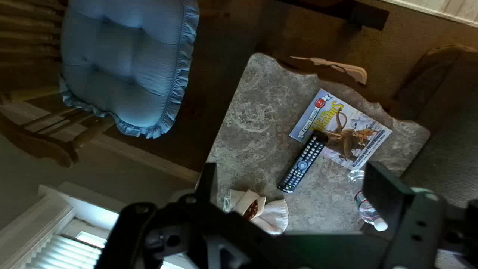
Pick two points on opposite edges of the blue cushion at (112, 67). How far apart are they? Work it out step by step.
Real size ≈ 43.1 cm
Edge pixels: (62, 67), (189, 69)
Apparent size = √((189 − 62)² + (69 − 67)²) = 127 px
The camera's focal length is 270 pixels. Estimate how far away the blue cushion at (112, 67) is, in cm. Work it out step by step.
Distance from the camera = focal length × real size / apparent size = 270 × 43.1 / 127 = 91.6 cm
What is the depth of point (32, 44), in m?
0.863
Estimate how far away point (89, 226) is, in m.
0.989
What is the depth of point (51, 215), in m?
0.926
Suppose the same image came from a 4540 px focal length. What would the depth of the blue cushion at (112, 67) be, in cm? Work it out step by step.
Distance from the camera = focal length × real size / apparent size = 4540 × 43.1 / 127 = 1540.7 cm
